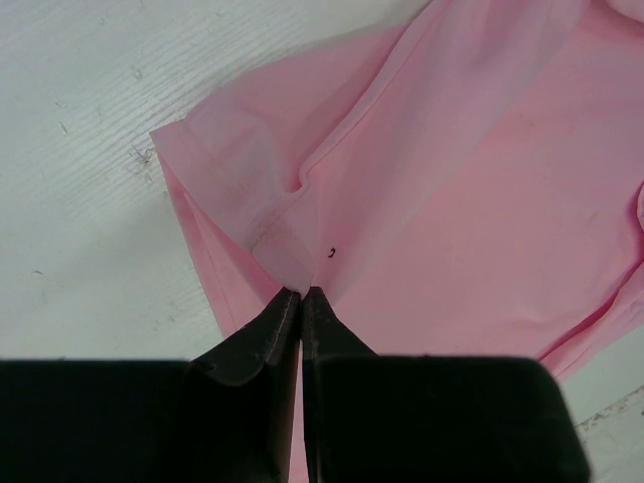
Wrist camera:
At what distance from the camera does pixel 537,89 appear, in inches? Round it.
10in
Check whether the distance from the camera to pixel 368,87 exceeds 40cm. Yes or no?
No
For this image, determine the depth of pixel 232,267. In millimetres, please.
252mm
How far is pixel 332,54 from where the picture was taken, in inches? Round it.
9in
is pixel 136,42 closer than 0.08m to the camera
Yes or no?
No
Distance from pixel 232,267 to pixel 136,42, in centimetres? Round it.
14cm
